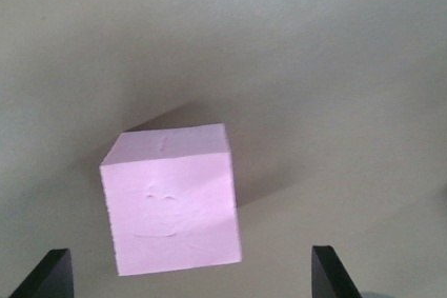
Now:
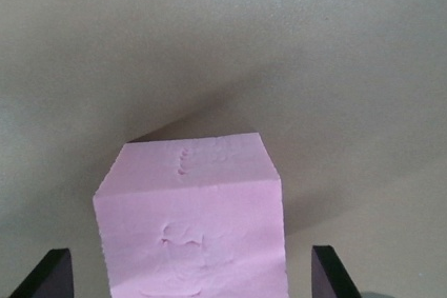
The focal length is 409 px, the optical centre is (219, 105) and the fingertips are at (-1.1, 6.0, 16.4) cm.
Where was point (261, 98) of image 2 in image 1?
[226, 97]
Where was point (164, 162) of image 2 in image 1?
[150, 144]
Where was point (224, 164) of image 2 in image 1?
[193, 144]
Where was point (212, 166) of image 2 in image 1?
[185, 146]
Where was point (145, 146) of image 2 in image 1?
[137, 134]
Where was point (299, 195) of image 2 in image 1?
[254, 171]
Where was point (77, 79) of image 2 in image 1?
[85, 84]
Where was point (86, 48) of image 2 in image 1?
[92, 61]
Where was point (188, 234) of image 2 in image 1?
[166, 192]
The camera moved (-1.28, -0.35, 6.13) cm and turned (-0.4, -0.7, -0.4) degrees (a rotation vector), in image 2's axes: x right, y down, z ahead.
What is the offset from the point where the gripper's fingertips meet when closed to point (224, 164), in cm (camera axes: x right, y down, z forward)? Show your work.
Same point in image 1: (193, 144)
Lens distortion: small
Corrected for the turn = (193, 144) rotated by (0.4, 0.7, 0.4) degrees = (198, 141)
Shift in x = 198 - 224 = -26 px
Pixels from centre = 198 - 219 = -21 px
Depth = (focal length · move right - pixels from centre · move ahead) / shift = (409 · (-1.28) - (-21) · 6.13) / (-26) = (-523.52 - (-128.73)) / (-26) = -394.79 / (-26) = 15.2 cm
Right of the camera = (x - centre x) · depth / focal length = (224 - 219) · 15.2 / 409 = 0.2 cm
Down from the camera = (y - centre y) · depth / focal length = (164 - 105) · 15.2 / 409 = 2.2 cm
From the fingertips = (right, down, depth) - fingertips = (0.2, 2.2, 15.2) - (-1.1, 6.0, 16.4) = (1.3, -3.8, -1.2) cm
Between the fingers? no
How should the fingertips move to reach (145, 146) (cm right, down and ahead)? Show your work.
Same point in image 1: (137, 134)
Lens distortion: small, but the parallax is too slight for a reliable depth
Depth ≈ 18.3 cm
Right of the camera = (x - centre x) · depth / focal length = (145 - 219) · 18.3 / 409 = -3.3 cm
Down from the camera = (y - centre y) · depth / focal length = (146 - 105) · 18.3 / 409 = 1.8 cm
From the fingertips = (right, down, depth) - fingertips = (-3.3, 1.8, 18.3) - (-1.1, 6.0, 16.4) = (-2.2, -4.2, 1.9) cm
Between the fingers? no
